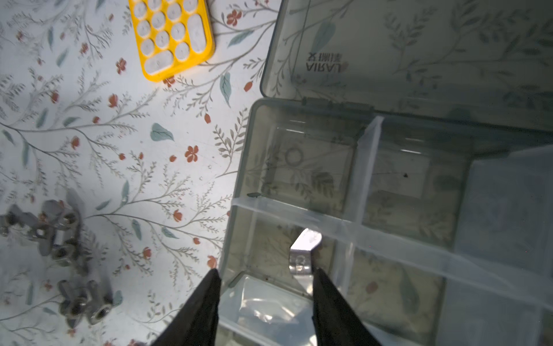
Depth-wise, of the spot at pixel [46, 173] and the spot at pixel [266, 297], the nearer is the spot at pixel [266, 297].
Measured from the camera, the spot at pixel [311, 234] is 14.3 cm away.
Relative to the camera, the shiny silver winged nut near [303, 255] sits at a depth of 14.2 cm.
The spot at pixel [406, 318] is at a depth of 13.8 cm.
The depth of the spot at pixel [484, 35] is 13.6 cm.
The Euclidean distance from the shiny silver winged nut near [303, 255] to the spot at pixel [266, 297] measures 4.0 cm.
